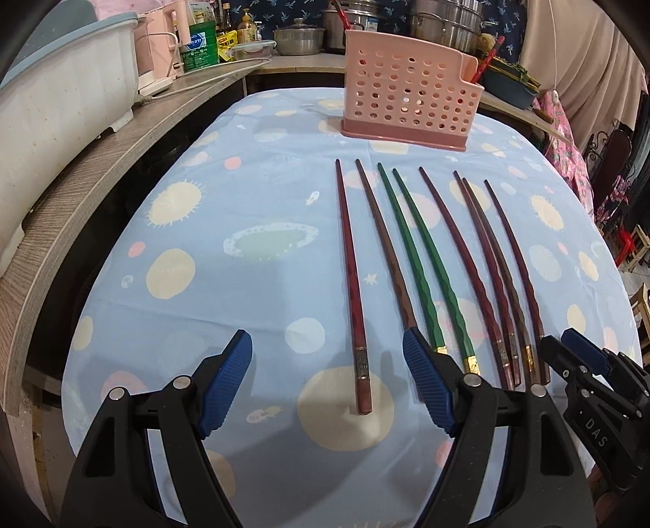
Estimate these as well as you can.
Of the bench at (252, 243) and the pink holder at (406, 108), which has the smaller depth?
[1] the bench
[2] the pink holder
[1]
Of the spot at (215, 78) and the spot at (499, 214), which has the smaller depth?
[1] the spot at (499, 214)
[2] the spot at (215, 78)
[1]
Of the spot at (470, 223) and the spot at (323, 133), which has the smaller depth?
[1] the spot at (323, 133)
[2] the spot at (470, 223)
[2]
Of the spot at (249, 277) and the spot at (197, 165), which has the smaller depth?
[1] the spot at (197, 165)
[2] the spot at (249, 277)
[2]
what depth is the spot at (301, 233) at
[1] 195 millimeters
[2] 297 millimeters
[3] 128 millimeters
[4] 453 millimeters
[1]
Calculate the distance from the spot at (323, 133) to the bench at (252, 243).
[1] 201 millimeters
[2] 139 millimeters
[1]
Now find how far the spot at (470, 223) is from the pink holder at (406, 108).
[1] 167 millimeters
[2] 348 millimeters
[1]
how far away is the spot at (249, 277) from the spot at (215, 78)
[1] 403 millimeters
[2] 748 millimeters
[1]
